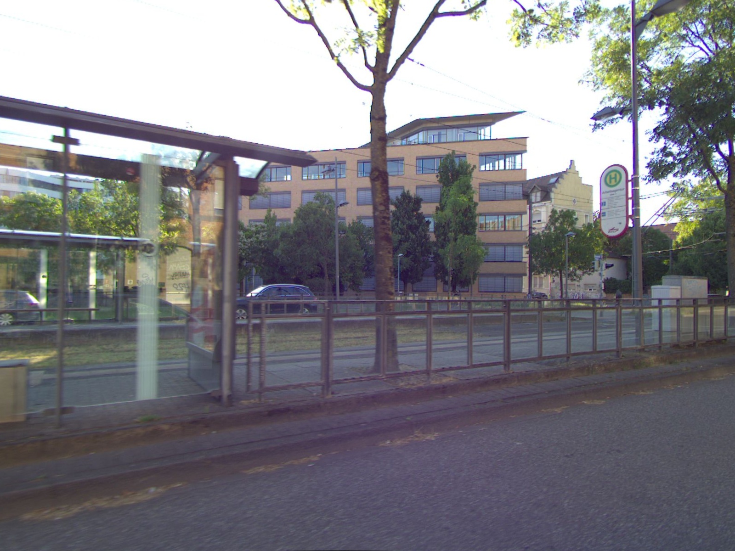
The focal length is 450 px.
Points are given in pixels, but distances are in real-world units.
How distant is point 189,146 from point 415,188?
53.9 m

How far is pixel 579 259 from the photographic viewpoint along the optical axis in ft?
142

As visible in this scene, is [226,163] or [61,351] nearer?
[226,163]

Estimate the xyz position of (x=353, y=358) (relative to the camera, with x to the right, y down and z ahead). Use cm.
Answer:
(-23, 122, 692)

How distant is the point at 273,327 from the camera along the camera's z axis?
14.3m

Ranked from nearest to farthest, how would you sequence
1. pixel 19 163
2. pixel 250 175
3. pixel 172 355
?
pixel 19 163, pixel 250 175, pixel 172 355

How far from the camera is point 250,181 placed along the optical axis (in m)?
5.90

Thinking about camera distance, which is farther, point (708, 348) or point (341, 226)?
point (341, 226)

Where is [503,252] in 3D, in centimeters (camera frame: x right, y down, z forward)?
(1598, -262, 5467)

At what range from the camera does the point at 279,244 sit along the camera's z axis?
30631 millimetres

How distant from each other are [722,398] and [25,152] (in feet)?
29.5

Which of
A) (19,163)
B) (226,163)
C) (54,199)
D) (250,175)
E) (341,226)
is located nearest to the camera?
(54,199)

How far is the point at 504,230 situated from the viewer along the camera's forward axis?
54646mm

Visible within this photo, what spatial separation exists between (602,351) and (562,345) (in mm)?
848

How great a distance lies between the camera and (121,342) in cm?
1056

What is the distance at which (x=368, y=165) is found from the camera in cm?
612

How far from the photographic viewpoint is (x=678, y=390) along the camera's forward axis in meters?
6.84

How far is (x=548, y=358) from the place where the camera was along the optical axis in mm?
7284

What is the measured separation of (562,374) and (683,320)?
4643 mm

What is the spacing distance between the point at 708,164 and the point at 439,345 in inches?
386

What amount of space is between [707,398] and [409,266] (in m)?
40.9

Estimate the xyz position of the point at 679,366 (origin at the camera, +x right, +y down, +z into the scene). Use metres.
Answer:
(5.40, 1.52, 8.16)

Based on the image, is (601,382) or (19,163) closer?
(19,163)
